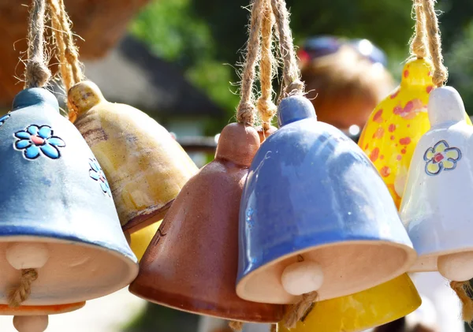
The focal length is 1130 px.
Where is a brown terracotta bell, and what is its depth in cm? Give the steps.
Pixel: (205, 240)
Edges: (189, 311), (233, 123)
Span in the image = √((233 − 189)² + (311 − 123)²) = 193 px
Physical span ≈ 8.4 cm
Depth = focal length × physical span / span in the image = 1130 × 8.4 / 193 = 49.2 cm
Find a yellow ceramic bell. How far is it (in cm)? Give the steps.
Pixel: (131, 156)
Edges: (80, 82), (167, 208)
Span in the image = √((167 − 80)² + (208 − 82)²) = 153 px
Physical span ≈ 7.2 cm
Depth = focal length × physical span / span in the image = 1130 × 7.2 / 153 = 53.2 cm
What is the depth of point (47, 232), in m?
0.44
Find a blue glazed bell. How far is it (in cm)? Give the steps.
Pixel: (315, 216)
Edges: (292, 96), (331, 296)
Span in the image = √((331 − 292)² + (296 − 96)²) = 204 px
Physical span ≈ 8.3 cm
Depth = focal length × physical span / span in the image = 1130 × 8.3 / 204 = 46.0 cm
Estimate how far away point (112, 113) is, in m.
0.54
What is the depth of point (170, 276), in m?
0.49
